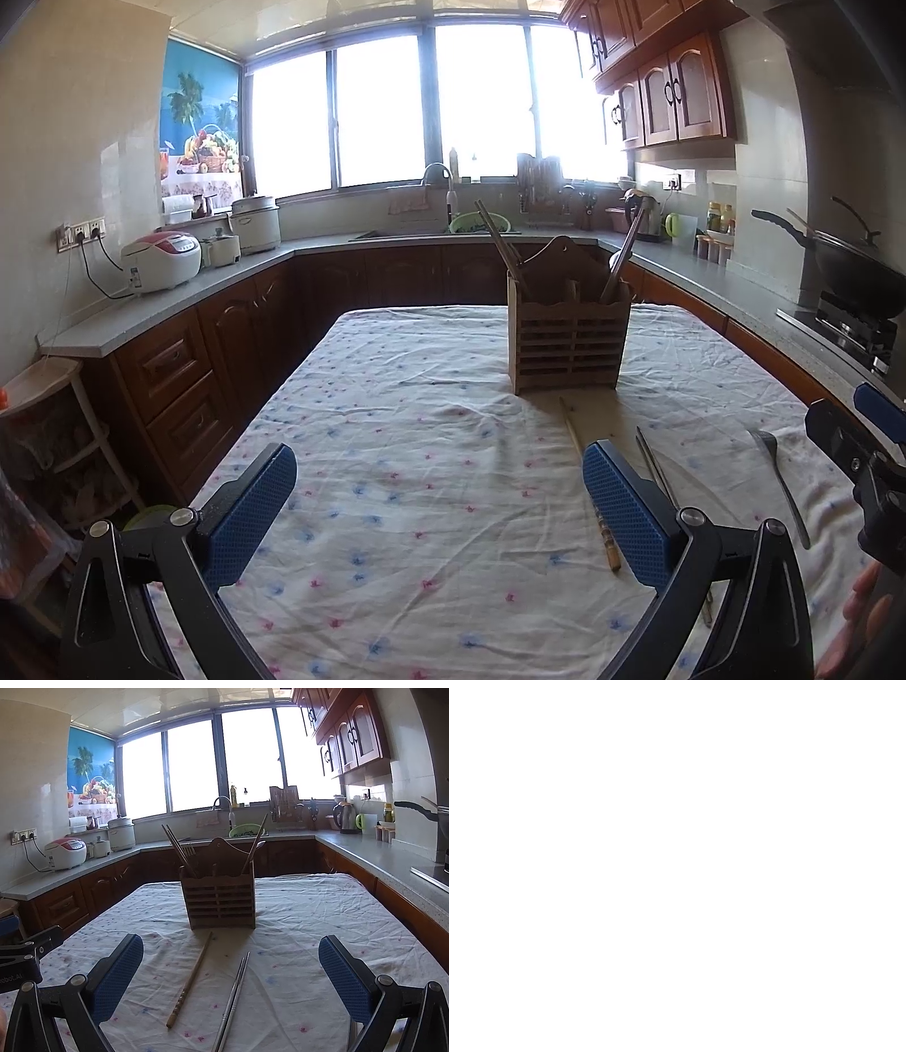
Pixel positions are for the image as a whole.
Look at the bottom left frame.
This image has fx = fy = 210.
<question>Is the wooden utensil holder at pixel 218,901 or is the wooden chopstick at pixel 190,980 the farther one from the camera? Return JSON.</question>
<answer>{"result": "wooden utensil holder"}</answer>
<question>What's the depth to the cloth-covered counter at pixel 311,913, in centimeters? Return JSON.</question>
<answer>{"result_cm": 44.8}</answer>
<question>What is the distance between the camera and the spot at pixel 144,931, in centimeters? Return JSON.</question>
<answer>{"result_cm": 44.3}</answer>
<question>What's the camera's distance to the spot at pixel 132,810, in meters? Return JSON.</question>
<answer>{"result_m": 2.471}</answer>
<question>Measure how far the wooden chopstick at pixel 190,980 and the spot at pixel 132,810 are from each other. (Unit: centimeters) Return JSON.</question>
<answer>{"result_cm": 263.3}</answer>
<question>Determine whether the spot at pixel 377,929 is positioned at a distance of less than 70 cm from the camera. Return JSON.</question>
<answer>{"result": true}</answer>
